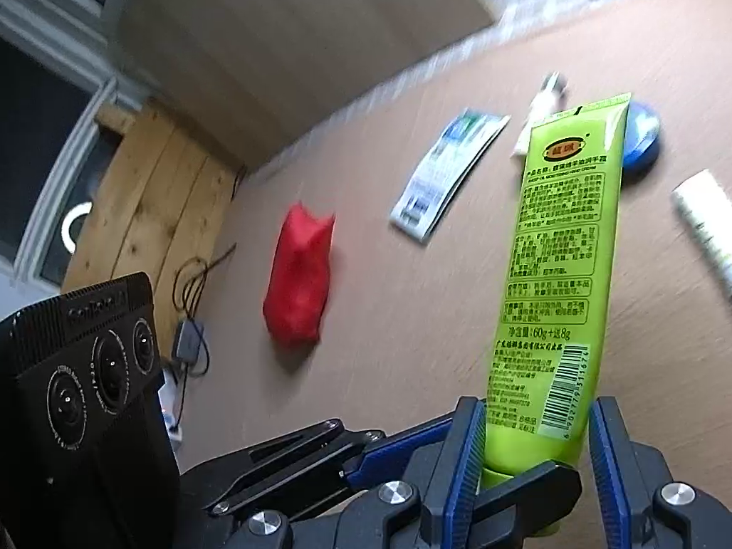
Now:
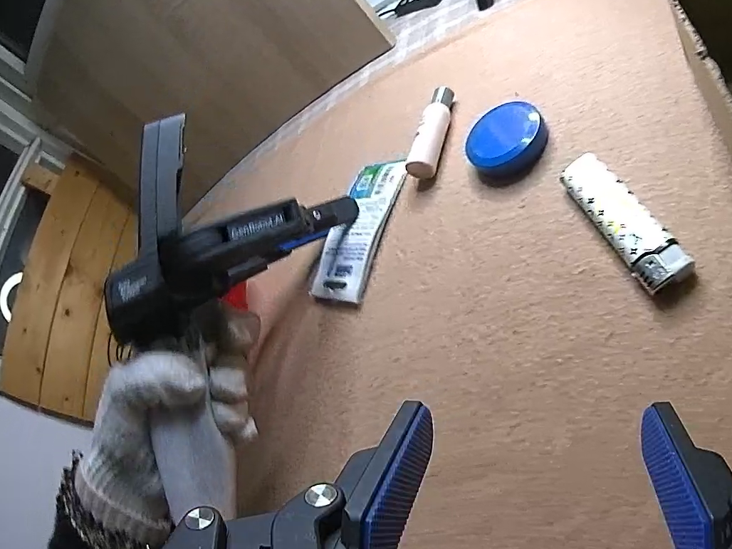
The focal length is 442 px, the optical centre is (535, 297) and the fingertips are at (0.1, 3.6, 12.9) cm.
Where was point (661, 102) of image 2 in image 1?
out of view
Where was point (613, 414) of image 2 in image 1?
[692, 437]
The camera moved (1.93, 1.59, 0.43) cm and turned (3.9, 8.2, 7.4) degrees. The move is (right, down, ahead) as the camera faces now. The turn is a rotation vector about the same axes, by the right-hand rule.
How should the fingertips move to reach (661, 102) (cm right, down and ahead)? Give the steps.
Match in image 1: out of view, so can't triangulate
Estimated depth ≈ 21.5 cm
Right of the camera ≈ 6.8 cm
Down from the camera ≈ -10.5 cm
Offset = (right, down, depth) - fingertips = (6.8, -10.5, 21.5) - (0.1, 3.6, 12.9) = (6.7, -14.1, 8.6) cm
Between the fingers? no
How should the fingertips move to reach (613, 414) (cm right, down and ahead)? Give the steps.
Match in image 1: (692, 437)
Lens distortion: too large to triangulate
Estimated depth ≈ 17.5 cm
Right of the camera ≈ 3.2 cm
Down from the camera ≈ 4.8 cm
Offset = (right, down, depth) - fingertips = (3.2, 4.8, 17.5) - (0.1, 3.6, 12.9) = (3.1, 1.2, 4.6) cm
Between the fingers? no
